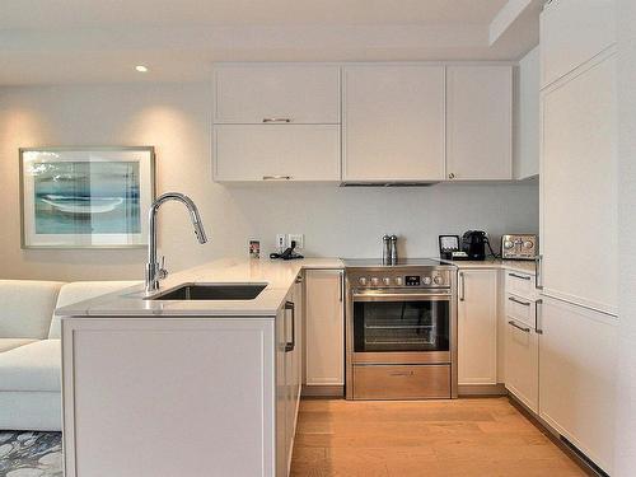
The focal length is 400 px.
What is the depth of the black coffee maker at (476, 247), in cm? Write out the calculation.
Edge pixels: (475, 230), (475, 260)
Actual size: about 22.5 cm
Apparent size = 260 - 230 = 30 px
Distance = focal length * actual size / apparent size = 400 * 22.5 / 30 = 300.0 cm
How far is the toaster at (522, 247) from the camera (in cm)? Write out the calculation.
Edge pixels: (500, 247), (538, 247)
Actual size: about 27.6 cm
Apparent size = 538 - 500 = 38 px
Distance = focal length * actual size / apparent size = 400 * 27.6 / 38 = 290.5 cm
